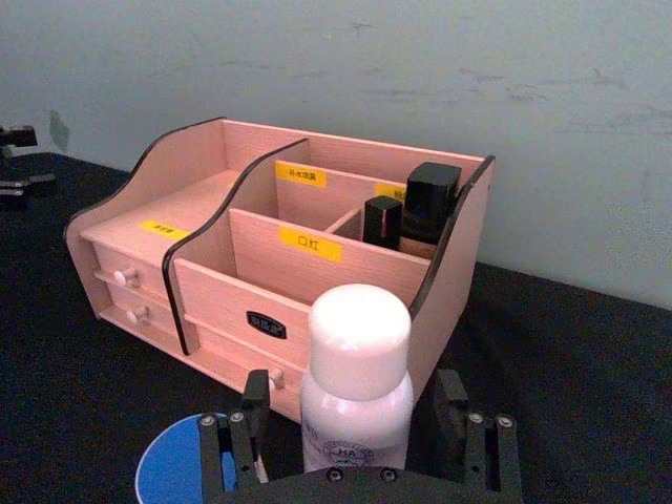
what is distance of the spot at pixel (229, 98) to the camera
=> about 52.5 cm
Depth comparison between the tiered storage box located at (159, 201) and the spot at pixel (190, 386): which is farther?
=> the tiered storage box located at (159, 201)
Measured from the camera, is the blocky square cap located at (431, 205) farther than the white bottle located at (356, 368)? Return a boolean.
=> true
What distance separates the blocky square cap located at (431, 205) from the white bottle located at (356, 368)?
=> about 14.8 cm
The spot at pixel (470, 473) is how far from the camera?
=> about 11.5 cm
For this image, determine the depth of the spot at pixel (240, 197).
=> about 32.0 cm
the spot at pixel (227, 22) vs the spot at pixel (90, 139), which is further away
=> the spot at pixel (90, 139)
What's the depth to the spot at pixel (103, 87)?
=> about 63.6 cm
